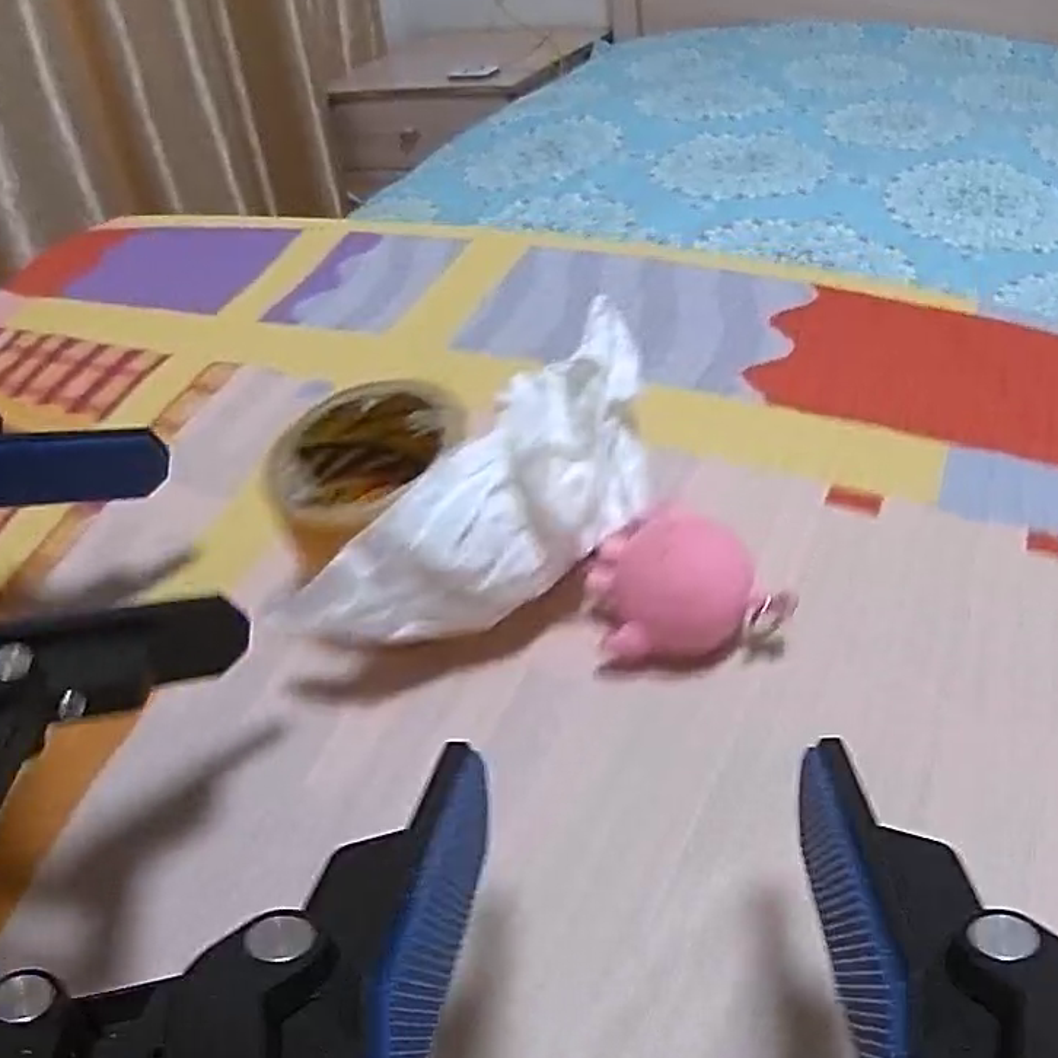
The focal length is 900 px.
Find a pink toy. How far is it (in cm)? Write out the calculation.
Pixel: (675, 589)
Edge pixels: (668, 507), (707, 665)
Apparent size = sqrt((707 - 668)**2 + (665 - 507)**2) = 163 px
Actual size ~ 3.4 cm
Depth = focal length * actual size / apparent size = 900 * 3.4 / 163 = 18.8 cm
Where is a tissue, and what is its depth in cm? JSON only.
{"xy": [513, 510], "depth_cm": 17.7}
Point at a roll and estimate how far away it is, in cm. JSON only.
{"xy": [360, 467], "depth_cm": 19.2}
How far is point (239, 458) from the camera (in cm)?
24.9
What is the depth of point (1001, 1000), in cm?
7.2
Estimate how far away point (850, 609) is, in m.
0.193
